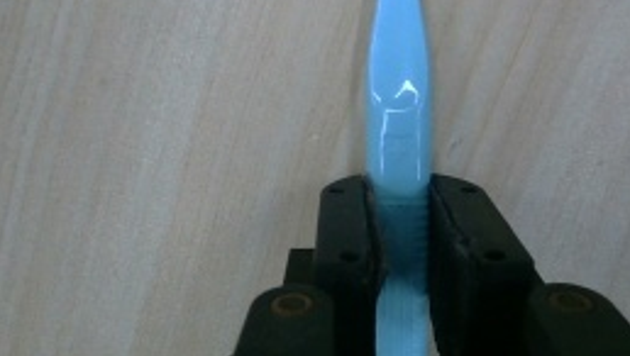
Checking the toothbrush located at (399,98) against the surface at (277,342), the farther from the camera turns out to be the toothbrush located at (399,98).
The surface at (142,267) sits 11.7 centimetres from the camera.
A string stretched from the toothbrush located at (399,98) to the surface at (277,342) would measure 5.3 centimetres.
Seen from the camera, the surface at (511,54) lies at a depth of 10.3 centimetres.
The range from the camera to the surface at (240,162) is 11.1 centimetres.
